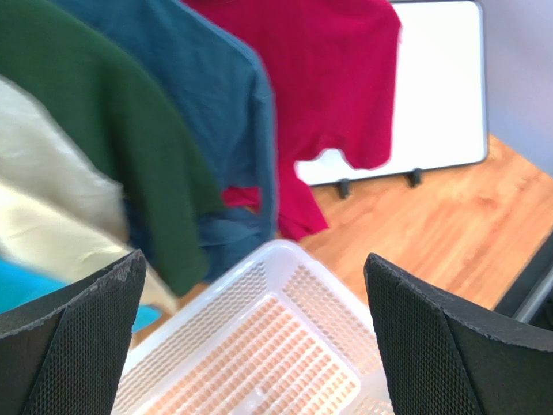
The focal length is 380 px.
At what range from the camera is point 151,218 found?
344 mm

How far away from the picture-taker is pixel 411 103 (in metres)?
0.678

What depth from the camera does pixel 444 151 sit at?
713 mm

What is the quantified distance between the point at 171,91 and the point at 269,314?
349 millimetres

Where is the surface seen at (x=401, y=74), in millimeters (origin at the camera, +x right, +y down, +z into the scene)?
(218, -231, 665)

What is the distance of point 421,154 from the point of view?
70.0 cm

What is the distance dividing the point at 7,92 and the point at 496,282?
0.709 meters

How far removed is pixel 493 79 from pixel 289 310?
63.3 centimetres

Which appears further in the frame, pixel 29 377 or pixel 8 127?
pixel 8 127

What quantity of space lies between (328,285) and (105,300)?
0.403 m

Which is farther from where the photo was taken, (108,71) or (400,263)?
(400,263)

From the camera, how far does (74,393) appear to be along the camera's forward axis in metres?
0.088

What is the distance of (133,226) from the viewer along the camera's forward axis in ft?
1.323

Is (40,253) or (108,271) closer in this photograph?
(108,271)

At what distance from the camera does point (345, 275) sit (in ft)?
2.004

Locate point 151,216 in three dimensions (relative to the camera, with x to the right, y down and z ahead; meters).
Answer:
(-0.117, 0.008, 0.342)

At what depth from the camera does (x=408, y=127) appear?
0.684 metres
